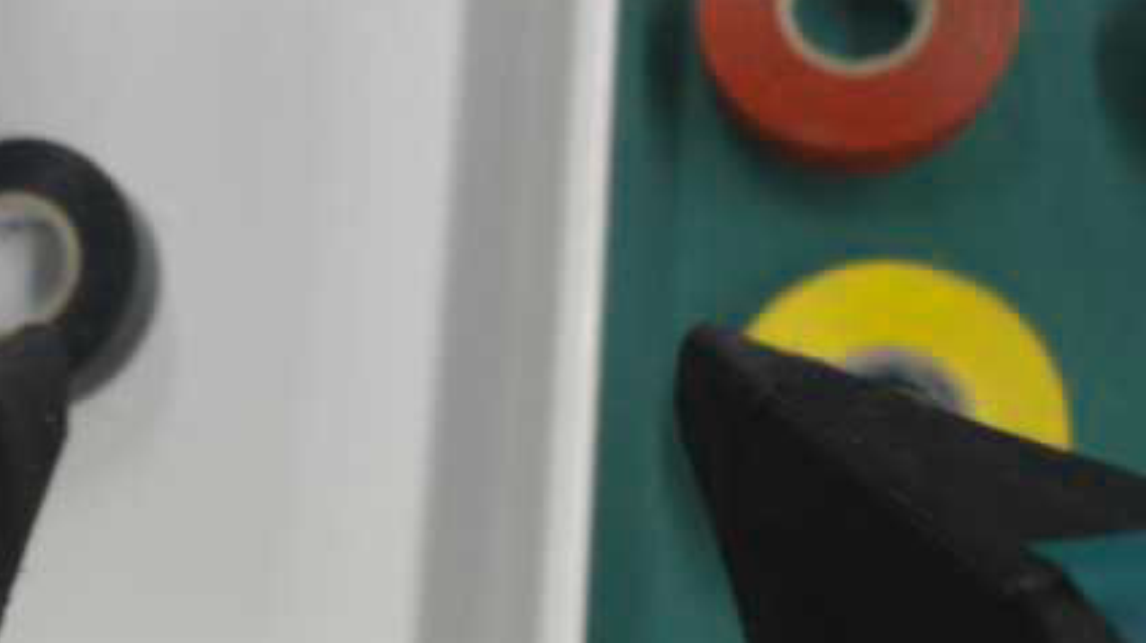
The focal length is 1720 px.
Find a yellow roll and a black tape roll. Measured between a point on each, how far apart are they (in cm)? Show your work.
Yellow roll: at (860, 314), depth ~ 38.6 cm
Black tape roll: at (6, 185), depth ~ 42.4 cm
Offset across the image ~ 20.2 cm
Depth offset = 42.4 - 38.6 = 3.8 cm
Straight-line distance = sqrt(offset across the image**2 + depth offset**2) = sqrt(20.2**2 + 3.8**2) = 20.6 cm
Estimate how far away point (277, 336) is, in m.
0.426
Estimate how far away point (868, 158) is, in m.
0.400
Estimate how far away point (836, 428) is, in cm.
12.6
